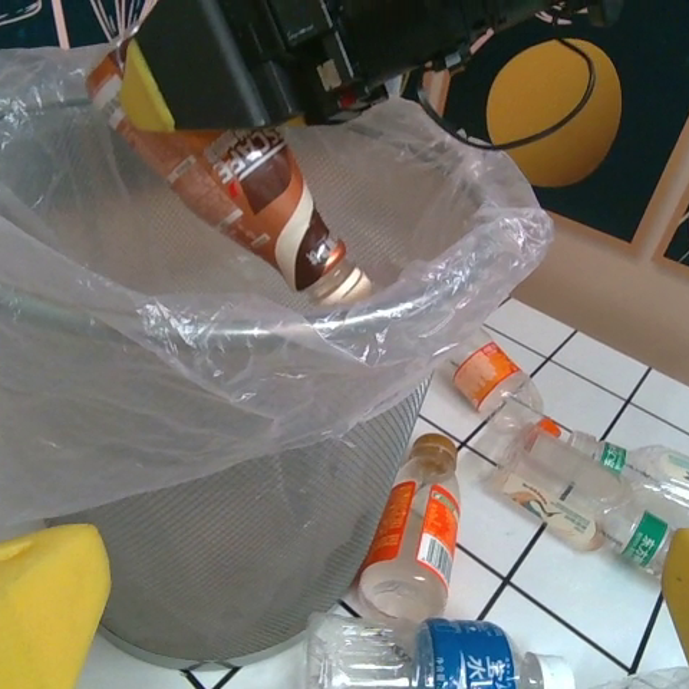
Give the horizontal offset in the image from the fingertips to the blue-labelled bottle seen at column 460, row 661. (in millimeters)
44 mm right
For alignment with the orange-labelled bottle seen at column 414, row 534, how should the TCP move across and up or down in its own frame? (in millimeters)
22 mm right, then 206 mm down
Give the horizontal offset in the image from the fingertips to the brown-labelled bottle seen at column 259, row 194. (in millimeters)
57 mm left
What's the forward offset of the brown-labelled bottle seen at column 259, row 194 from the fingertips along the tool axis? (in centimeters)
19.6 cm
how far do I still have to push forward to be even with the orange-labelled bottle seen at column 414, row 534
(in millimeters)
214 mm
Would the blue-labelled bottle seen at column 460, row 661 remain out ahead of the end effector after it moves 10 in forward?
no
